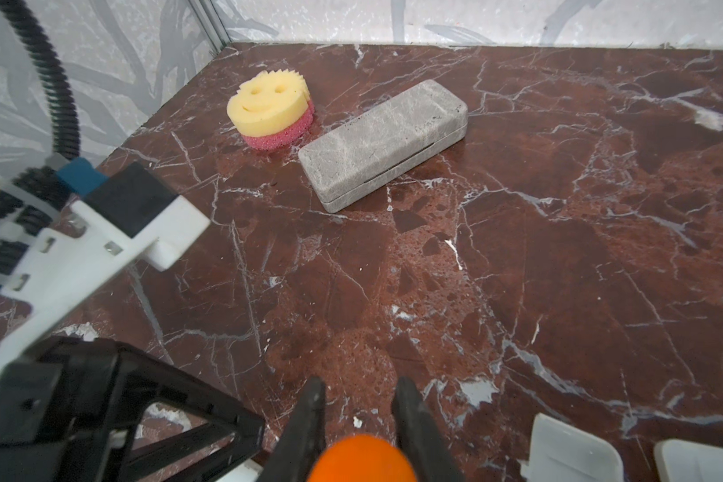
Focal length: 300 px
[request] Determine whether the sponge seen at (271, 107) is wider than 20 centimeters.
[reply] no
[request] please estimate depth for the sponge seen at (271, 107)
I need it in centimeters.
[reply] 34.2 centimeters
